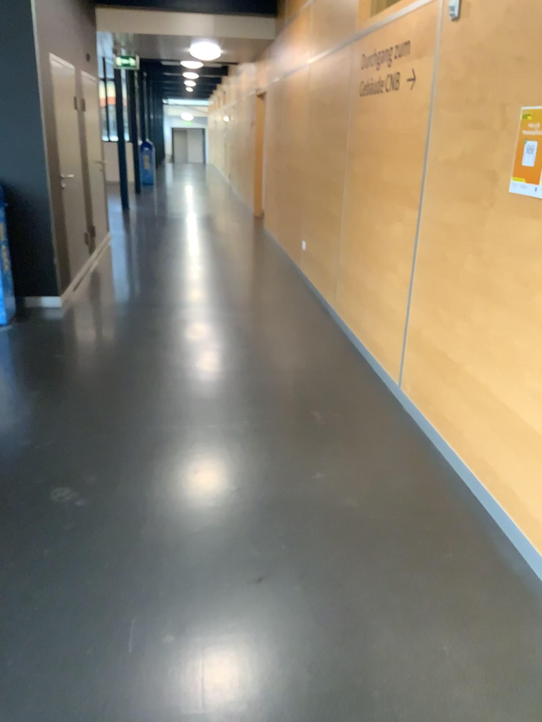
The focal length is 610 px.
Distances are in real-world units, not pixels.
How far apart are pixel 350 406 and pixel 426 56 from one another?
72.2 inches

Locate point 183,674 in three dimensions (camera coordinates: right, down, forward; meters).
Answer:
(-0.24, 0.89, 1.69)

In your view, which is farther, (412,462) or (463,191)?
(412,462)

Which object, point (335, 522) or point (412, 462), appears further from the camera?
point (412, 462)

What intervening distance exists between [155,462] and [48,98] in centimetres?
318

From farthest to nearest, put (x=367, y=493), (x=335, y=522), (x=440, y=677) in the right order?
1. (x=367, y=493)
2. (x=335, y=522)
3. (x=440, y=677)

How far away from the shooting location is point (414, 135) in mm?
3145

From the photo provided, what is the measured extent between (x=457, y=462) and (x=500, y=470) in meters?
0.36

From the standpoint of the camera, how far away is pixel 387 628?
1.86m

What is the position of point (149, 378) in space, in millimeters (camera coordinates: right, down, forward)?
(-731, 151, 3686)

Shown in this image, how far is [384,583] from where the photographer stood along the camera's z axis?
80.8 inches

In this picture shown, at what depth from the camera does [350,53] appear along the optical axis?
4836 millimetres

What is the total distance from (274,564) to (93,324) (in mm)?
3021

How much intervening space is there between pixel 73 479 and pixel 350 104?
3.68 meters

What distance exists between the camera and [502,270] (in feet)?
7.61

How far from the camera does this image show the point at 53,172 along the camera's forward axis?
4.70 metres

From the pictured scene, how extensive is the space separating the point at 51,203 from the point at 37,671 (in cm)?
373

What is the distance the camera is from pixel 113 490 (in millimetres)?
2539

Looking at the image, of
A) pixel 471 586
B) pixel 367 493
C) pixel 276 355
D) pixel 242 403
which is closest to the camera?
pixel 471 586

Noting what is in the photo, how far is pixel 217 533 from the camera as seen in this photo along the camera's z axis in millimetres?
2293

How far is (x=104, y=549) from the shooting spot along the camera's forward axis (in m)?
2.18

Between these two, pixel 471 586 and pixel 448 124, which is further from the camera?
pixel 448 124

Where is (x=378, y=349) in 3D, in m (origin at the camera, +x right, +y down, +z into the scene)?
(0.70, -0.02, 3.93)
